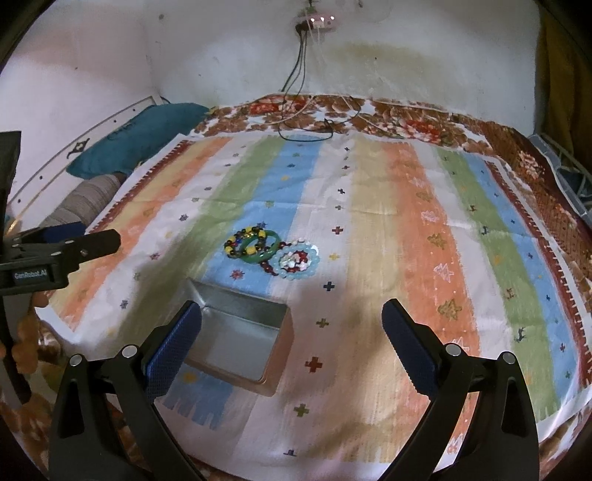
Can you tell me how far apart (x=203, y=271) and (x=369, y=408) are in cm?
31.5

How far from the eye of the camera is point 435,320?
258 mm

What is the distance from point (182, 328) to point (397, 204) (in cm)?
44.6

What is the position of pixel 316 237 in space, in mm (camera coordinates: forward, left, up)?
(385, -37, 8)

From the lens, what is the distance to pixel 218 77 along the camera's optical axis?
89.0 cm

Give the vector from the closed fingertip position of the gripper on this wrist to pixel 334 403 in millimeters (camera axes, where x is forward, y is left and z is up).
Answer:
(70, -42, -138)

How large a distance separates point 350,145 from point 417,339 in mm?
657

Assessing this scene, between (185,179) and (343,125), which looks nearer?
(185,179)

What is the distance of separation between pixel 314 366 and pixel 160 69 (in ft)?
5.04

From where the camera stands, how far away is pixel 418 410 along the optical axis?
0.18 metres

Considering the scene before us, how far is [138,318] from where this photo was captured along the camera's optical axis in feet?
0.93

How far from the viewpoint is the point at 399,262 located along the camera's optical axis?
0.33 metres

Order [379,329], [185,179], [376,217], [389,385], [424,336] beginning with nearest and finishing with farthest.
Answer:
[424,336], [389,385], [379,329], [376,217], [185,179]

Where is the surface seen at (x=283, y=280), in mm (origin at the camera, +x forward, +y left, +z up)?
(334, 18, -56)

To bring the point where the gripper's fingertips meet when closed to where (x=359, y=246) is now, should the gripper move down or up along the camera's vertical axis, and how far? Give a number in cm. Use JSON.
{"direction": "up", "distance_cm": 2.9}

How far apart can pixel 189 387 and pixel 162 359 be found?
0.21 m

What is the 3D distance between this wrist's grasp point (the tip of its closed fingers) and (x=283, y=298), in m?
0.19

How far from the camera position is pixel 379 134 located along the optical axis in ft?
2.30

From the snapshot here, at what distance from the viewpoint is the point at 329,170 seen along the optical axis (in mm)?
542

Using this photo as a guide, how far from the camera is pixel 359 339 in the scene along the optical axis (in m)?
0.26

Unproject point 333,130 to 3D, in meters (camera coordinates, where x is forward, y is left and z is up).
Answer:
(0.735, -0.138, 0.396)

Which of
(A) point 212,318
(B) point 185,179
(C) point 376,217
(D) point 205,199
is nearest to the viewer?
(A) point 212,318

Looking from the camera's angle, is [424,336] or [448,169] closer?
[424,336]

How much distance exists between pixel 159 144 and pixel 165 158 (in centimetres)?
9.6

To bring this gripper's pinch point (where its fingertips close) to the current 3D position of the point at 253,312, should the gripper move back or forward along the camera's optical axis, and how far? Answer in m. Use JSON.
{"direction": "forward", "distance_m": 0.137}

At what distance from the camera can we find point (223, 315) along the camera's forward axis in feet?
0.96

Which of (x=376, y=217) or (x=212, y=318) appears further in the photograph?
(x=376, y=217)
